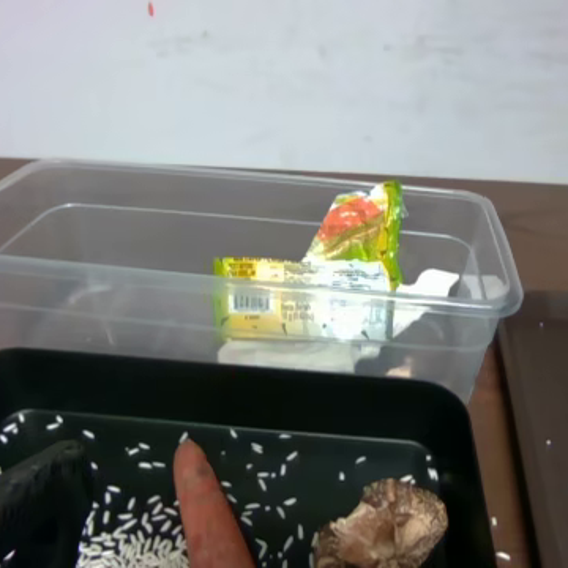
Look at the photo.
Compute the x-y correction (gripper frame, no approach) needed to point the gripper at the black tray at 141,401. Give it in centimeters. left by 11.2 centimeters; down by 11.5 centimeters
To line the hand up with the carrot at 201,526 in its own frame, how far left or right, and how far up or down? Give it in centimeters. left by 6.1 centimeters; down by 12.3 centimeters
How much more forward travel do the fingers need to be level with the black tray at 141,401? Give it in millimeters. 160 millimeters
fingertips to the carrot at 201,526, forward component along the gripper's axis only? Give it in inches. 3.4 inches
